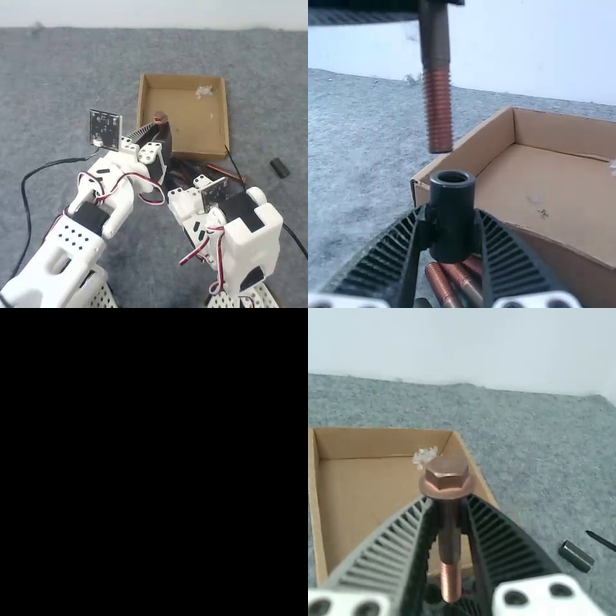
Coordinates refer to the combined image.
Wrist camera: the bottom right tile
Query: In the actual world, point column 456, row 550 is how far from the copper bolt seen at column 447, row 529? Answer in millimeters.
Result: 18 mm.
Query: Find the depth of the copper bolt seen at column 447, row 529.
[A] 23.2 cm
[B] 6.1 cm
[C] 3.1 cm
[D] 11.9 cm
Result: [D]
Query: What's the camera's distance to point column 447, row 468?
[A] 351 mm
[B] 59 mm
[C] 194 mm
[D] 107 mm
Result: [D]
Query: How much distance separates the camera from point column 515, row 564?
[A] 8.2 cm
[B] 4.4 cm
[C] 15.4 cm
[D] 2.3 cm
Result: [A]
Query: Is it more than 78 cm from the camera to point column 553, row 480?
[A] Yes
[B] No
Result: [B]
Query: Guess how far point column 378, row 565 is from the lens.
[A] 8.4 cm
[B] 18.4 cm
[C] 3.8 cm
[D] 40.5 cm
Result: [A]
